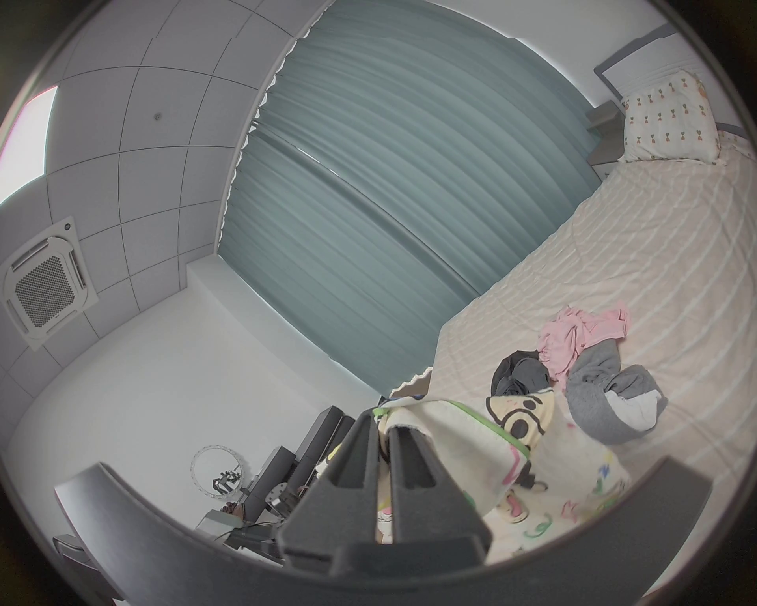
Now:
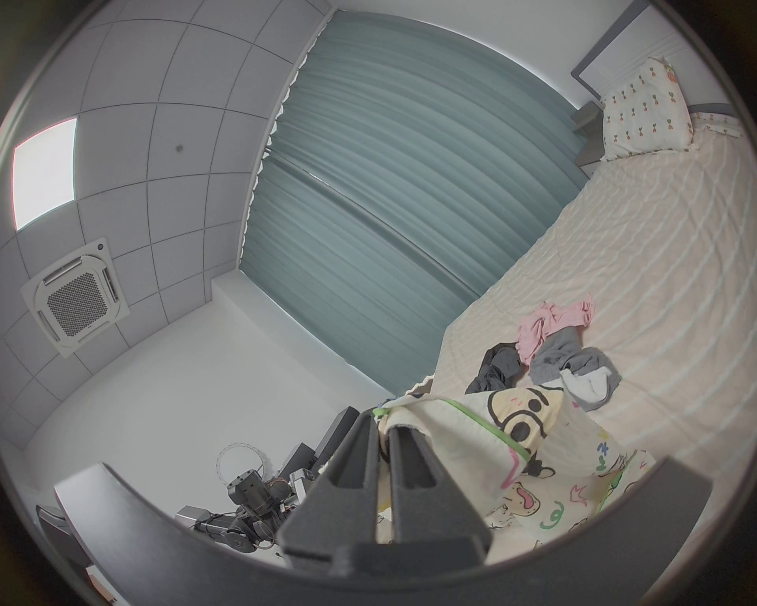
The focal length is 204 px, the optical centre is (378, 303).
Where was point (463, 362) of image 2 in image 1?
[467, 369]
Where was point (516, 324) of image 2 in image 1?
[533, 329]
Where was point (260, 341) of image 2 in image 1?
[238, 334]
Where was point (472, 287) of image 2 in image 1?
[473, 284]
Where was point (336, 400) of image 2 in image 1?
[319, 400]
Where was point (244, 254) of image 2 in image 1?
[223, 237]
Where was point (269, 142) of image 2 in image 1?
[257, 115]
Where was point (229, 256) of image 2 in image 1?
[207, 239]
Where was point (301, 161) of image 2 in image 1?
[291, 137]
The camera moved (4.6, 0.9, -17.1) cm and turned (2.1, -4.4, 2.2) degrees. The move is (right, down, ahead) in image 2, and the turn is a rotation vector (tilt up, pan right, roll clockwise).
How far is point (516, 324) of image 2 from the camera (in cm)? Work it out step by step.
Same point in image 1: (533, 329)
Lens distortion: too large to triangulate
Estimated depth ≈ 79.2 cm
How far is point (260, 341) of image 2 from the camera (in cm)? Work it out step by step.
Same point in image 1: (238, 334)
Lens distortion: too large to triangulate
Estimated depth ≈ 228.4 cm
